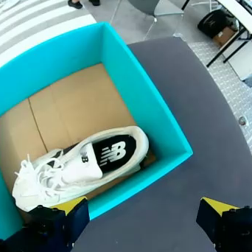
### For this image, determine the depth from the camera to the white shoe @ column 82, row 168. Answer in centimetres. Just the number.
21.6

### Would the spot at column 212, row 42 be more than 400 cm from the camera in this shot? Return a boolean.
false

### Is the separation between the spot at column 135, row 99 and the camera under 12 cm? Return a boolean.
false

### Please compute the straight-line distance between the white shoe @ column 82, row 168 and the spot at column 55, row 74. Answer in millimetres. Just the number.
241

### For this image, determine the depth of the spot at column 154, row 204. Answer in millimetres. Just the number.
312

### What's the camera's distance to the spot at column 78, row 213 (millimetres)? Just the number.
87

